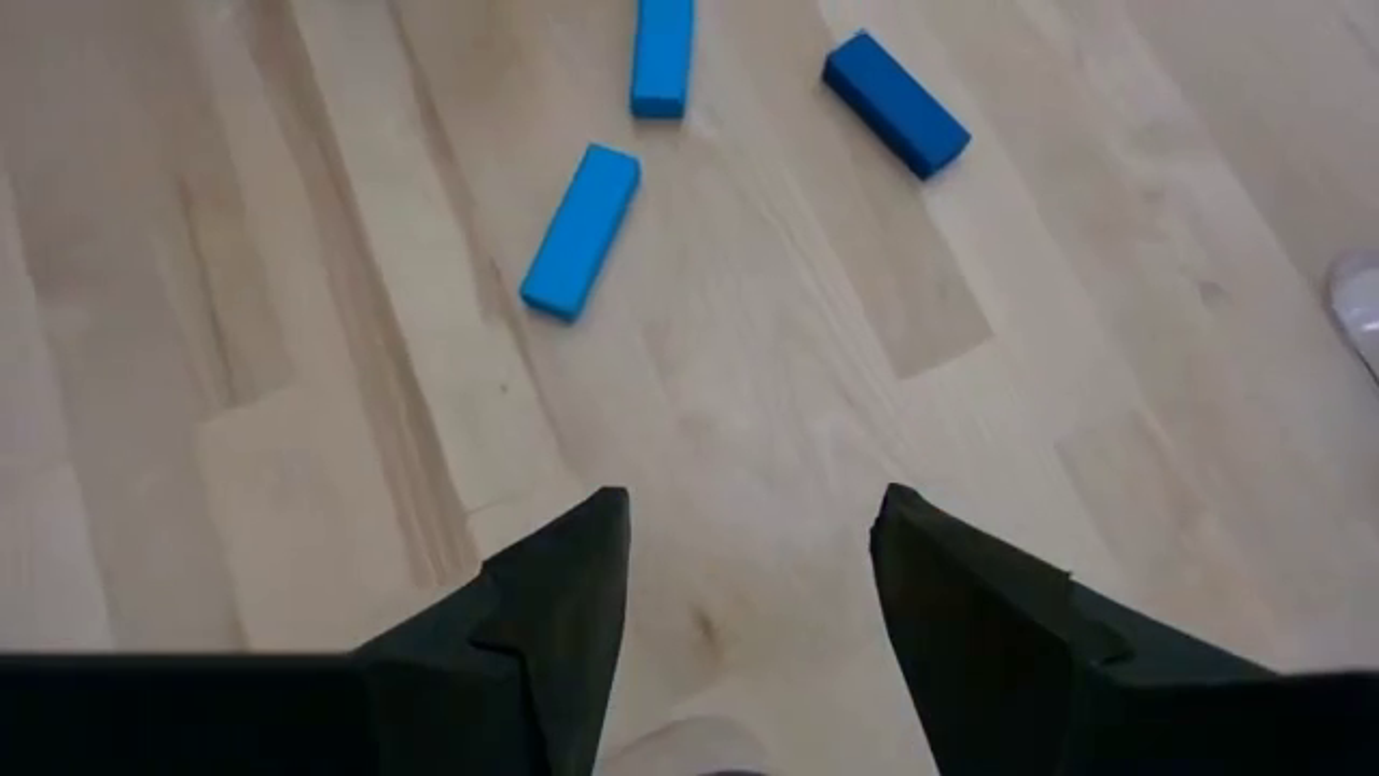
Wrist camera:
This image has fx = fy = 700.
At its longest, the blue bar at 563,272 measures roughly 8 cm.
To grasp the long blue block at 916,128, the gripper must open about 3 cm.
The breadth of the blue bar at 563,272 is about 3 cm.
